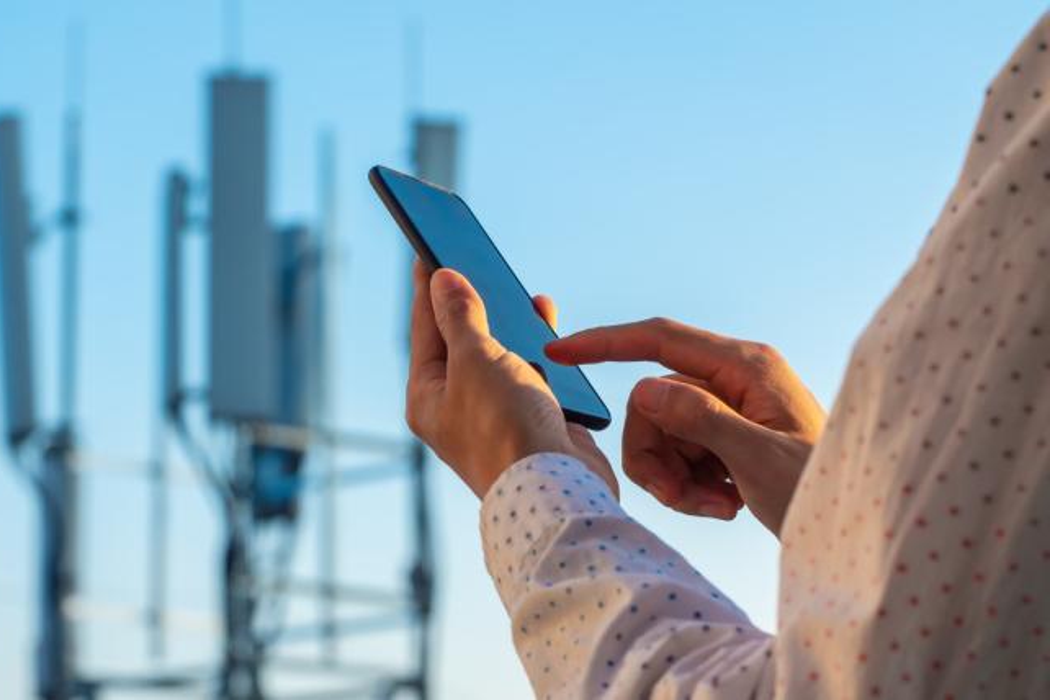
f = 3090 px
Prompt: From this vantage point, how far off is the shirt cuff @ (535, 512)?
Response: 1656 millimeters

